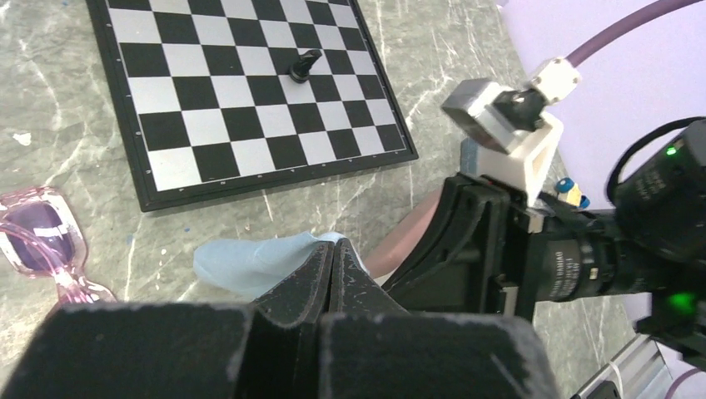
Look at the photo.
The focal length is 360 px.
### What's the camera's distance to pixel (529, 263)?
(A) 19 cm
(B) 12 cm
(A)

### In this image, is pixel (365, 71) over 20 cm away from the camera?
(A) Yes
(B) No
(A)

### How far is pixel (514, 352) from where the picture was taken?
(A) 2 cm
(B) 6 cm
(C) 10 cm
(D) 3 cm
(D)

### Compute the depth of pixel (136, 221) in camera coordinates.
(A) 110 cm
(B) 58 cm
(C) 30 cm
(C)

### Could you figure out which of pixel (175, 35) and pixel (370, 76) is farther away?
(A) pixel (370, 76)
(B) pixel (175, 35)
(A)

